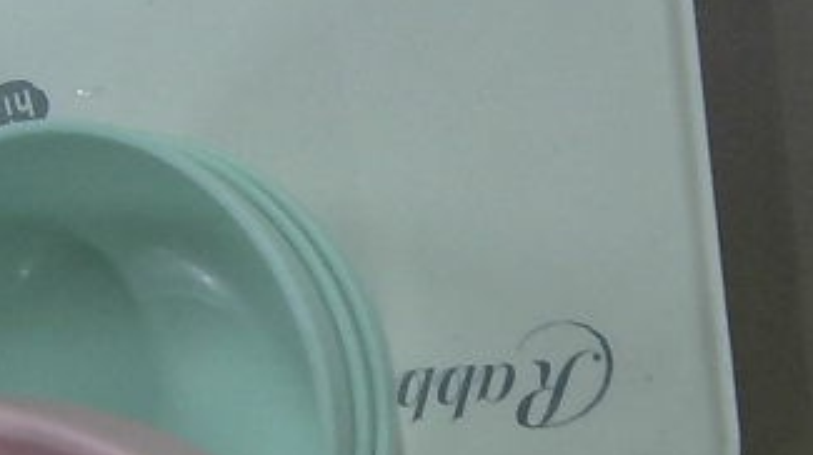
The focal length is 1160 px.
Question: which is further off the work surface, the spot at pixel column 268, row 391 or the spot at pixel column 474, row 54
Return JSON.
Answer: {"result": "spot at pixel column 268, row 391"}

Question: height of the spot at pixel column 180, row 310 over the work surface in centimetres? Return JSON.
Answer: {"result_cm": 2.6}

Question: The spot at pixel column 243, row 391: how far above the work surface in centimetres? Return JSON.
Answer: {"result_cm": 2.3}

